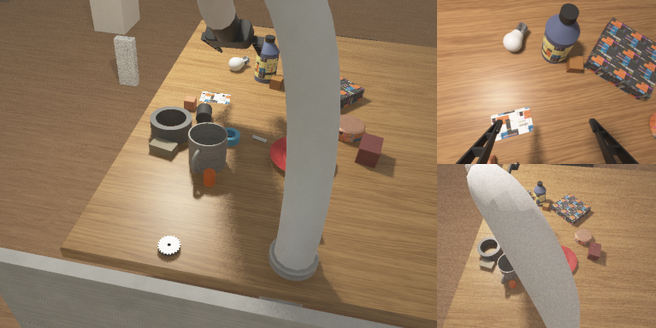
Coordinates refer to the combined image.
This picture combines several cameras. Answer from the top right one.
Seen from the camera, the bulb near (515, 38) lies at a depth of 27 cm.
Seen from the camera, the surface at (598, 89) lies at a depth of 31 cm.
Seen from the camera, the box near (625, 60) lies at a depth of 30 cm.
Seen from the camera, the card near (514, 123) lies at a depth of 27 cm.
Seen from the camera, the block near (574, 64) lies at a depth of 28 cm.
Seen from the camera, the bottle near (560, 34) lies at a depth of 21 cm.
